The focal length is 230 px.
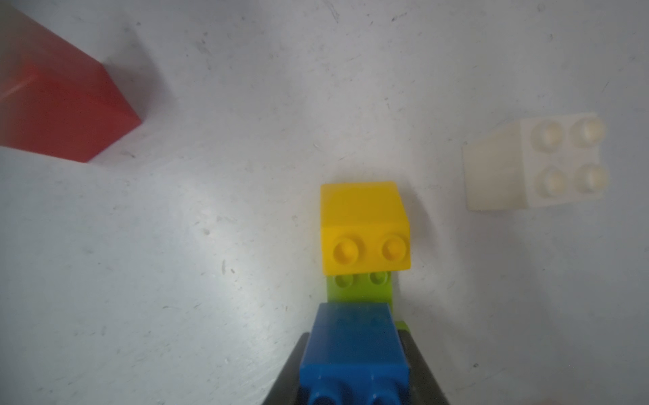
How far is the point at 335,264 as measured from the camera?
0.08m

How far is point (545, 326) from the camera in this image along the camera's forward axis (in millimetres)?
124

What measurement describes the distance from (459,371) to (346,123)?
0.13 m

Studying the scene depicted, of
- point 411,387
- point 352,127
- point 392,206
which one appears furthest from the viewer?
point 352,127

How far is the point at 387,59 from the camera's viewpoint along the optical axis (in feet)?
0.37

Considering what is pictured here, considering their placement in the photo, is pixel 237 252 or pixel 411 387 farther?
pixel 237 252

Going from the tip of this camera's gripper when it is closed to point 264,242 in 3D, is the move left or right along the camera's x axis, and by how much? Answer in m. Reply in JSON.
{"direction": "left", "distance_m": 0.037}

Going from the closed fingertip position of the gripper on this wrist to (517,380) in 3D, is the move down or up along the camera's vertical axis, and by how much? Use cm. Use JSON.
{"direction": "down", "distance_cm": 3.7}

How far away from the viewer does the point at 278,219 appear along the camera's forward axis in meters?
0.11

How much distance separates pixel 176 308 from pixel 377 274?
96mm

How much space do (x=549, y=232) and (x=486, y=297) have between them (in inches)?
1.91

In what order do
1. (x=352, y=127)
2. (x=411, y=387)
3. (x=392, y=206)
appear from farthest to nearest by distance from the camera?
(x=352, y=127)
(x=392, y=206)
(x=411, y=387)

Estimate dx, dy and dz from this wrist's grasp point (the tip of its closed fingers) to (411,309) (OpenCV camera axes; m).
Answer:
(0.037, -0.001, 0.023)

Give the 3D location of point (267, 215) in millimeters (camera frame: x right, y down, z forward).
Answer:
(-30, 4, 110)

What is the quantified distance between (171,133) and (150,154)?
13 mm

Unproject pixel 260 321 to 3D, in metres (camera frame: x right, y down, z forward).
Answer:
(-0.034, 0.052, 0.111)

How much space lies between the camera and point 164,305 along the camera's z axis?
0.11 meters

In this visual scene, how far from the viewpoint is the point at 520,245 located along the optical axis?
4.81 inches

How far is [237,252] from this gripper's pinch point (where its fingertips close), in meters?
0.06

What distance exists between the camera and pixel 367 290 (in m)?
0.10

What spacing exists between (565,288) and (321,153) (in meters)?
0.15

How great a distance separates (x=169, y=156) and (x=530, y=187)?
0.15 metres

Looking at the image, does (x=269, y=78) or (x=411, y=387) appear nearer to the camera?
(x=411, y=387)

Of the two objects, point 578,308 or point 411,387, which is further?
point 578,308

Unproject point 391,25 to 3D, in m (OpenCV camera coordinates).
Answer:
(0.030, -0.085, 0.114)

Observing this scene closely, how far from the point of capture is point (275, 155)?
0.11 metres

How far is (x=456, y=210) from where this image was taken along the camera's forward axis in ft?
0.39
